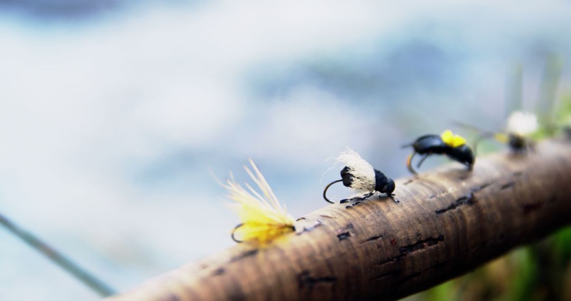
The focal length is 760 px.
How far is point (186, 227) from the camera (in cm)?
25.0
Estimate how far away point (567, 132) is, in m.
0.261
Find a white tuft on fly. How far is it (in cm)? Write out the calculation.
Location: (358, 170)
Opposite edges: (344, 151), (373, 190)
Span in the image = √((373 − 344)² + (190 − 151)²) = 49 px
Physical span ≈ 1.1 cm
Depth = focal length × physical span ÷ span in the image = 760 × 1.1 ÷ 49 = 17.1 cm
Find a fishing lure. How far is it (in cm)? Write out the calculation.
Location: (257, 210)
Opposite edges: (243, 166), (272, 239)
Span in the image = √((272 − 243)² + (239 − 166)²) = 79 px
Physical span ≈ 1.7 cm
Depth = focal length × physical span ÷ span in the image = 760 × 1.7 ÷ 79 = 16.4 cm
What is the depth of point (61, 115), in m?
0.238
